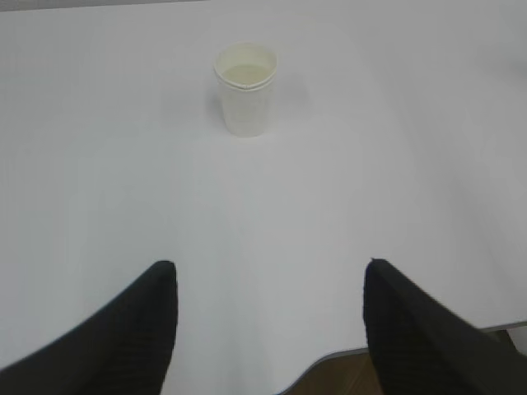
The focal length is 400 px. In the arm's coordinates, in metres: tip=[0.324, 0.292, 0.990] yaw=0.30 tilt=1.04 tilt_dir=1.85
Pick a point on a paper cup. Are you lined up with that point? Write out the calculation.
Paper cup: at (245, 88)
Going straight down, the gripper lands: below the image
Gap right in the image ≈ -0.016 m
Gap up in the image ≈ 0.276 m
Image right, in the arm's axes = (cos(yaw), sin(yaw)) = (cos(0.30), sin(0.30)) = (0.955, 0.296)
Image up, in the arm's axes = (-sin(yaw), cos(yaw)) = (-0.296, 0.955)
Move = gap right × image right + gap up × image up = -0.016 × (0.955, 0.296) + 0.276 × (-0.296, 0.955) = (-0.097, 0.259) m
New position = tip + move = (0.324, 0.292) + (-0.097, 0.259) = (0.227, 0.551) m
Distance to move = √((-0.097)² + 0.259²) = 0.277 m
Lined up (within 0.02 m)? 0.277 ≥ 0.02, so no
